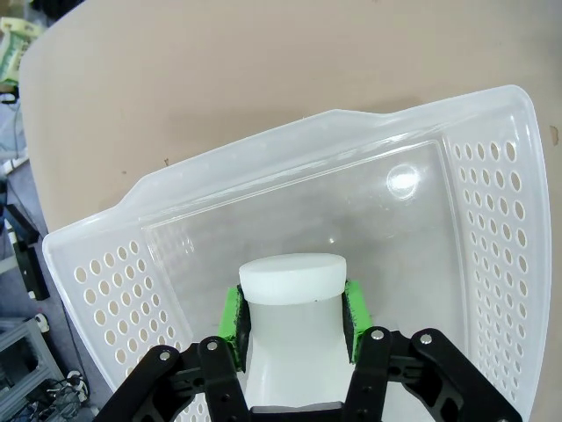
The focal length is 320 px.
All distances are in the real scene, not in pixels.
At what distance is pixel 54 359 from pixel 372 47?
2.07 meters

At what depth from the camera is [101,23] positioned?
0.545ft

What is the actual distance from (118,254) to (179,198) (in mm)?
82

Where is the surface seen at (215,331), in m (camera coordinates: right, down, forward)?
(-0.042, 0.076, 0.196)

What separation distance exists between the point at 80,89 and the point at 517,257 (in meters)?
0.27

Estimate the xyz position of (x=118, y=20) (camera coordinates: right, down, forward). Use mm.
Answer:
(-108, -129, 164)

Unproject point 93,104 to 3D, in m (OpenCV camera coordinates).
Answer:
(-0.124, -0.074, 0.178)

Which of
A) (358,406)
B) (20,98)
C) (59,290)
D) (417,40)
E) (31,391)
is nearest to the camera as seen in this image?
(358,406)

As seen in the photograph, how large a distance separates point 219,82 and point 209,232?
0.09 metres

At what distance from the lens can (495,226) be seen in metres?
0.13

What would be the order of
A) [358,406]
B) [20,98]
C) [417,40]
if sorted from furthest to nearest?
1. [20,98]
2. [417,40]
3. [358,406]

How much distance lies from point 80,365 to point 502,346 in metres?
1.87

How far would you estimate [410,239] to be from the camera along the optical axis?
0.17 m

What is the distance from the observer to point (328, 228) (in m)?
0.17

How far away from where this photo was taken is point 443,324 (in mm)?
179

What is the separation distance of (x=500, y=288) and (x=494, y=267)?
0.45 inches

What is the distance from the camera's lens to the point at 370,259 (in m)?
0.17

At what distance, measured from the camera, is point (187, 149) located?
0.18 meters

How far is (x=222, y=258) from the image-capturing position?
0.18m

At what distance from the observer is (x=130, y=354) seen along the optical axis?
5.81 inches

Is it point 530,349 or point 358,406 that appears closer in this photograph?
point 358,406

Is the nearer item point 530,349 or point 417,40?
point 530,349
